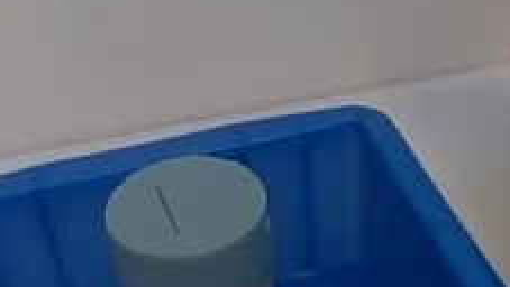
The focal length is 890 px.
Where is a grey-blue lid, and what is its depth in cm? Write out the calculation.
Location: (187, 220)
Opposite edges: (112, 239), (269, 222)
Apparent span = √((269 − 112)² + (239 − 222)²) = 158 px
Actual span ≈ 4.5 cm
Distance from the camera = focal length × actual span / apparent span = 890 × 4.5 / 158 = 25.3 cm
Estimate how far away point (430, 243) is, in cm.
26.5
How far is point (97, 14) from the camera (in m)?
0.421
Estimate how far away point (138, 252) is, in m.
0.253
